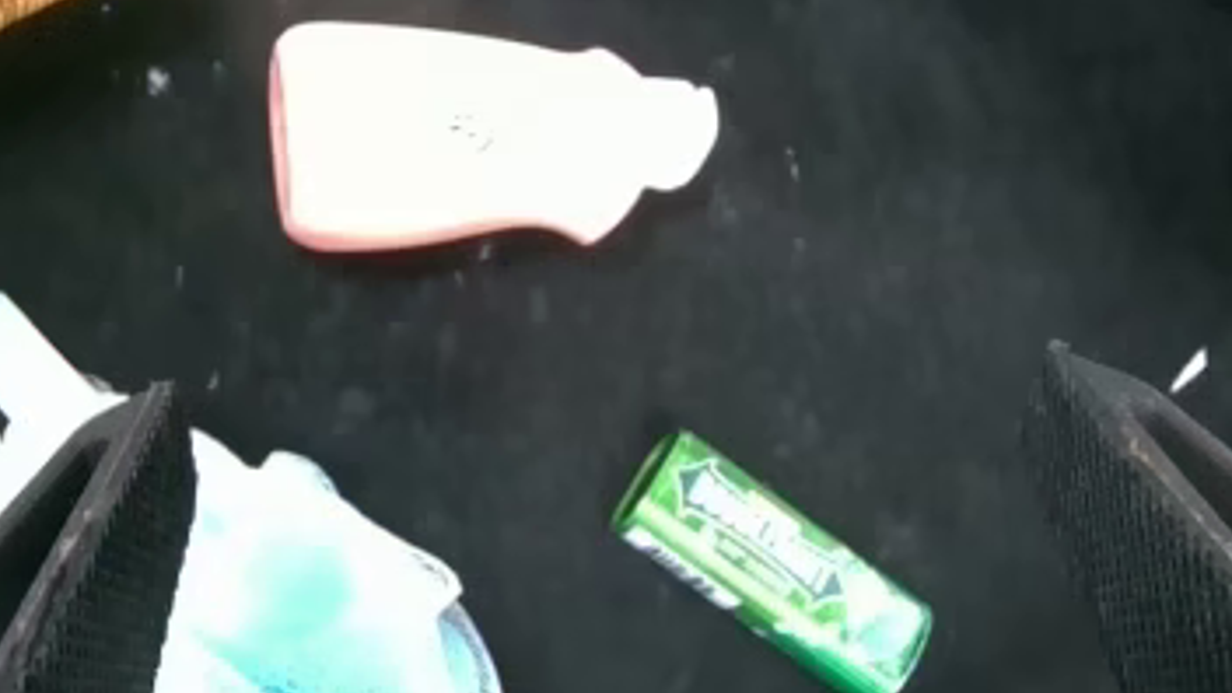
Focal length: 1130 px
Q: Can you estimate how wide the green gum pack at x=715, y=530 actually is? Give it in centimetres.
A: Just about 2.9 centimetres.
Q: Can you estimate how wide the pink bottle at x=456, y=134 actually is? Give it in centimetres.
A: Just about 4.6 centimetres.
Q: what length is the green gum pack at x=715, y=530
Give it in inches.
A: I'd guess 3.3 inches.
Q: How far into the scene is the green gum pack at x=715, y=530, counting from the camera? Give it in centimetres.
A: It's roughly 27.3 centimetres from the lens.
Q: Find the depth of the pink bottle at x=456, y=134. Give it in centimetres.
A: Close to 26.8 centimetres.
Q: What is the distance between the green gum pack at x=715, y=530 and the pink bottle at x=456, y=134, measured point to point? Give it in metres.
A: Best guess: 0.113 metres.
